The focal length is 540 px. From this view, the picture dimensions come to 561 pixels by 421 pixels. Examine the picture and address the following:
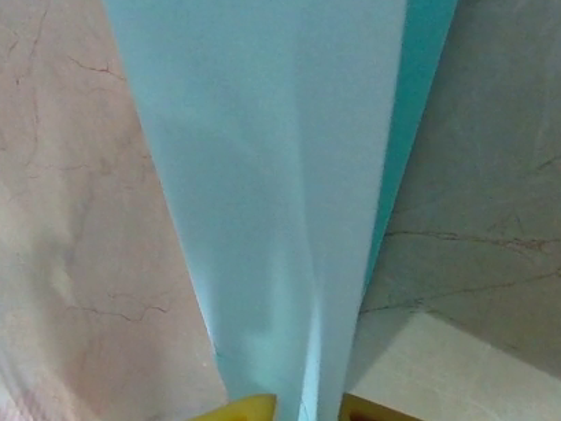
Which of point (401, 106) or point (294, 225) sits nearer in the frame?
point (401, 106)

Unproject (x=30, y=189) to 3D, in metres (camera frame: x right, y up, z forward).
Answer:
(-0.089, 0.007, 0.193)

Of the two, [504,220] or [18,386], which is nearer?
[504,220]

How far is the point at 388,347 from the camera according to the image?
111mm

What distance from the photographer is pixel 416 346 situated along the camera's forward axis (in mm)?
106

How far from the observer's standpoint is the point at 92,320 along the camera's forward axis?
0.212 meters

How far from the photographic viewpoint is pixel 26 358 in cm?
31.0

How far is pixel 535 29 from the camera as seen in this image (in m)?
0.068

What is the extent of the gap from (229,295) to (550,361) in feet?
0.246

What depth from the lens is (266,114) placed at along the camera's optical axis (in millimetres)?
99

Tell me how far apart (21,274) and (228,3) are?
0.196 meters

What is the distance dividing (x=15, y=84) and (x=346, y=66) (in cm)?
12.1

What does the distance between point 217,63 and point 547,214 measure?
0.063 meters

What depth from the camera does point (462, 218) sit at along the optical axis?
86 mm

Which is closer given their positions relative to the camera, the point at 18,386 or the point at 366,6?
the point at 366,6

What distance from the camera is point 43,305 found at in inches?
9.59

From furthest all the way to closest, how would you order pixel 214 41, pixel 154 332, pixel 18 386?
pixel 18 386 → pixel 154 332 → pixel 214 41

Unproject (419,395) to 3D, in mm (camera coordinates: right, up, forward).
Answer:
(29, -39, 112)

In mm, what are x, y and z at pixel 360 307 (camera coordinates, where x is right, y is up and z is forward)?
(16, -20, 110)

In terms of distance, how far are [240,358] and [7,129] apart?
0.111m

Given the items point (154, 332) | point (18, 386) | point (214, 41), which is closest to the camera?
point (214, 41)

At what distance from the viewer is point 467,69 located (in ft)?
0.247
